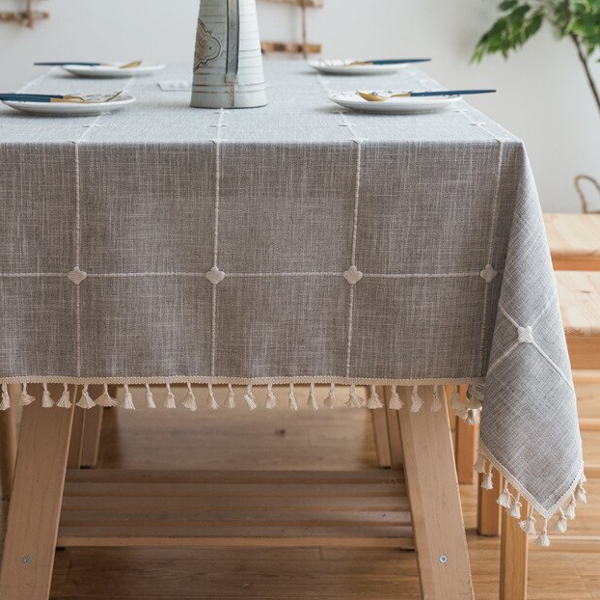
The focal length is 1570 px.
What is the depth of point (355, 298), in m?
2.248
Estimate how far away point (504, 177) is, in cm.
220.9
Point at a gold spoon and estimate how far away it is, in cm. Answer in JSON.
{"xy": [421, 94], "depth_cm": 253.0}
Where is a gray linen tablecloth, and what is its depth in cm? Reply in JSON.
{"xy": [226, 270], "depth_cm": 224.0}
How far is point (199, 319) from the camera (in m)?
2.258
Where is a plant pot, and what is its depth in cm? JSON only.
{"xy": [228, 48], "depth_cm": 254.9}
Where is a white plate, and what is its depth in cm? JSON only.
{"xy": [68, 106], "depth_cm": 241.4}
